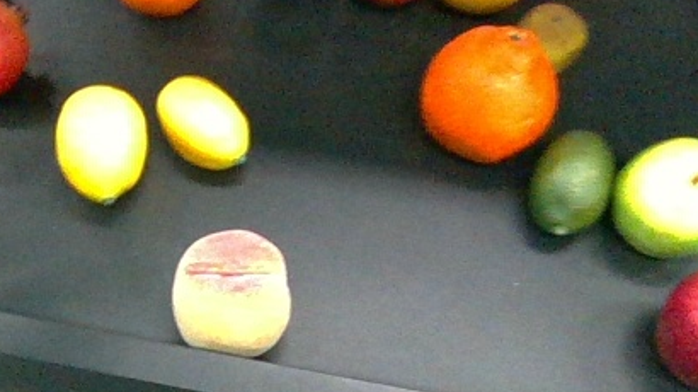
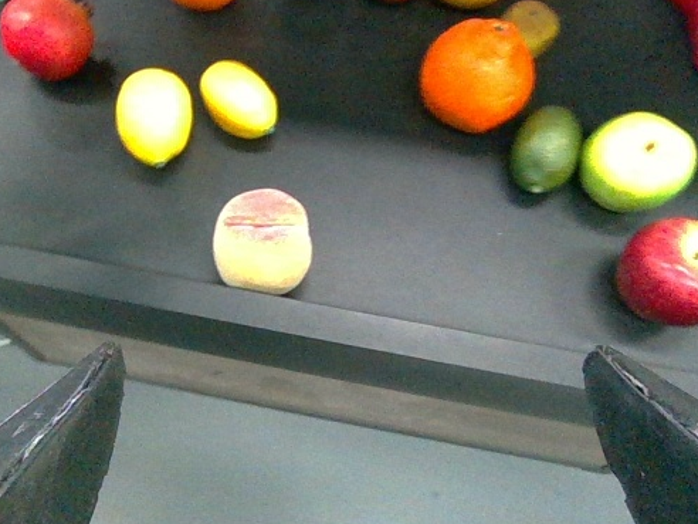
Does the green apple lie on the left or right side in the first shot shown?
Right
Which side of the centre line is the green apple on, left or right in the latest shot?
Right
